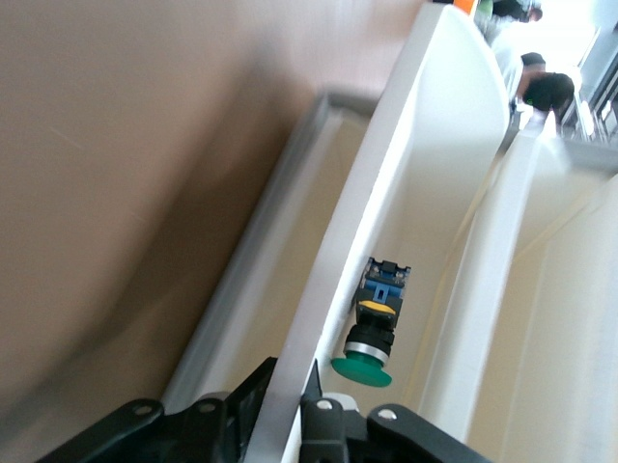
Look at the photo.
Estimate the real-world distance between the point at column 5, row 143 and the button at column 372, row 333. Use inches. Answer in JSON.

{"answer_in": 7.6}

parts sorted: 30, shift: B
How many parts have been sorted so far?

So far, 30 parts have been sorted.

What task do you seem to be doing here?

Picking a push-button part from a bin

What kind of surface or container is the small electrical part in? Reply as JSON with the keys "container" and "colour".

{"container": "open bin", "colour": "off-white"}

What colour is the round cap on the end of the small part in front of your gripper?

The round cap is green.

